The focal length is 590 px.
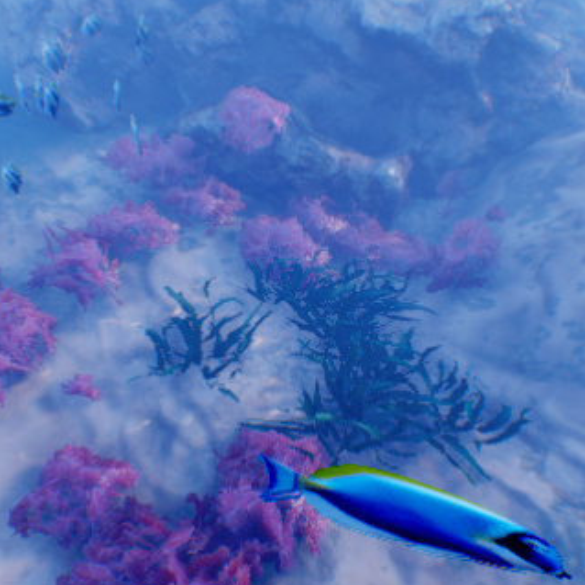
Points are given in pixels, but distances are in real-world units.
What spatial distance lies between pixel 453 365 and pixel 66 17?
10188mm

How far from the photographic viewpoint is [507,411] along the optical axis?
296 inches

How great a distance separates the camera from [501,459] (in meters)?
7.30

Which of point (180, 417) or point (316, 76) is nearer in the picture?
point (180, 417)

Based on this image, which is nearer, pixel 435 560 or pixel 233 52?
pixel 435 560

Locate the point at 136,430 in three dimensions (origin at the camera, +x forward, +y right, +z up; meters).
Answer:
(7.29, -1.92, -1.70)

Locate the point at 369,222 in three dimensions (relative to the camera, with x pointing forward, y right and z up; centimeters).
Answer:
(1091, 144, 130)

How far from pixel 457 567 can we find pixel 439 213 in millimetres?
6940

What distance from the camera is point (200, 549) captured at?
19.0 feet

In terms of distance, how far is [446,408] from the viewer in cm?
803

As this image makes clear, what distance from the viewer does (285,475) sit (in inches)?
66.4

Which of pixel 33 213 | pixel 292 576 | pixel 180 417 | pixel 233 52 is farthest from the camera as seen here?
pixel 233 52

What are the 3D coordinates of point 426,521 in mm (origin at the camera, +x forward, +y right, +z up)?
(1637, 380, -647)

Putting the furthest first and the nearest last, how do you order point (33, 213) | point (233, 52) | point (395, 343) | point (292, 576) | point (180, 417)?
1. point (233, 52)
2. point (33, 213)
3. point (395, 343)
4. point (180, 417)
5. point (292, 576)

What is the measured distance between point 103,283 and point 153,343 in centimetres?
113

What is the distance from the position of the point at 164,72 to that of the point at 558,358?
930cm

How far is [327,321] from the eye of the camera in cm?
913

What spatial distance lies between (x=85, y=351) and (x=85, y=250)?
60.6 inches

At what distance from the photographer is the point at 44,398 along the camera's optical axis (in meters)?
7.47

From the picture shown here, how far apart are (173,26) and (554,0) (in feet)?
27.6

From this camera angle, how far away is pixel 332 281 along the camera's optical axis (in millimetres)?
9944

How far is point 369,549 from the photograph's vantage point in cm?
614

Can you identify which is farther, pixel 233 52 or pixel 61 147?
pixel 233 52
